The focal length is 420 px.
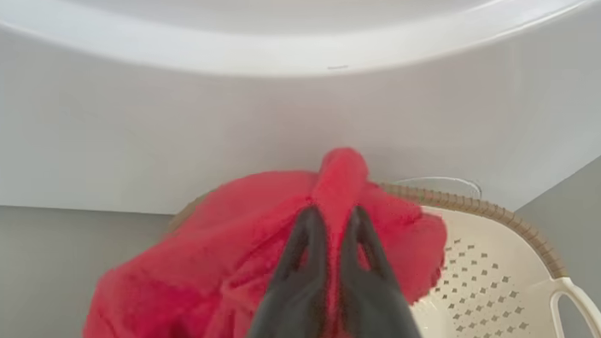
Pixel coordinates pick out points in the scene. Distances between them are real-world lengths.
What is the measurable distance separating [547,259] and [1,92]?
0.347 m

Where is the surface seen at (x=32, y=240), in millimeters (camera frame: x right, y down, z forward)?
(-233, 63, 379)

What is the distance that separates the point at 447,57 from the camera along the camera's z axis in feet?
0.718

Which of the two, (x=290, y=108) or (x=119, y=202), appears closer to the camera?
(x=290, y=108)

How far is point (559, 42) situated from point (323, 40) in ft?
0.407

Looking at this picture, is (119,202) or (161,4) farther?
(119,202)

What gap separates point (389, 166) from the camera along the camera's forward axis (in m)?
0.319

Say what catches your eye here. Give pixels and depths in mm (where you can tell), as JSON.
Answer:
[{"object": "red cloth", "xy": [195, 303]}, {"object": "basket", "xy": [510, 328], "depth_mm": 290}]

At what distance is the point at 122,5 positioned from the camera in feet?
0.694

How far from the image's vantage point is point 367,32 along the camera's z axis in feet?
0.720

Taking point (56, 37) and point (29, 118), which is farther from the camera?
point (29, 118)

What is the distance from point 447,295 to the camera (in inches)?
13.64

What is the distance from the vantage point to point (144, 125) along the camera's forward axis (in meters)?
0.273

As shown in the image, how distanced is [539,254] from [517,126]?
0.089 metres

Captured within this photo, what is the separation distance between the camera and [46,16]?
20.8cm

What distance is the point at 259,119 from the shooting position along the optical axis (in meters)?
0.267

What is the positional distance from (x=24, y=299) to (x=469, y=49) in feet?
1.267

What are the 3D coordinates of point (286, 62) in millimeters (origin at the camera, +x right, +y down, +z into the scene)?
(-7, -57, 228)
